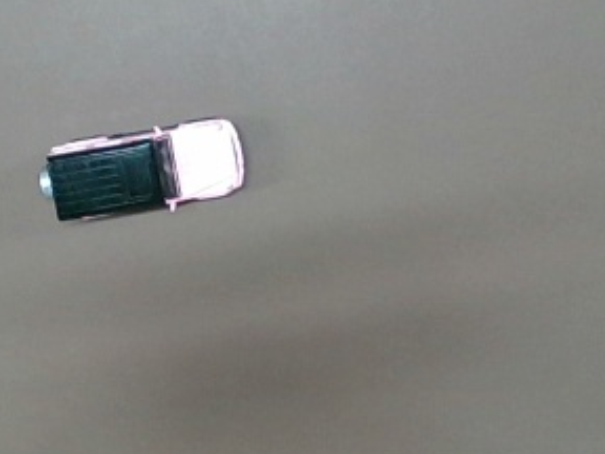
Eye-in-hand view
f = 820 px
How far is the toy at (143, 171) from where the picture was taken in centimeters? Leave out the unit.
52.5
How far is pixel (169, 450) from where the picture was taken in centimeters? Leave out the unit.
59.1
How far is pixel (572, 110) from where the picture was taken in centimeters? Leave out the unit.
55.5
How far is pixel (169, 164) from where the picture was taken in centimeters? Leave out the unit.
53.0
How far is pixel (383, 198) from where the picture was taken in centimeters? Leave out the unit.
56.3
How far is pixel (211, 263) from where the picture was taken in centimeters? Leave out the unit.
56.7
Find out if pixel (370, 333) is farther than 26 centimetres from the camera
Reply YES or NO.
YES
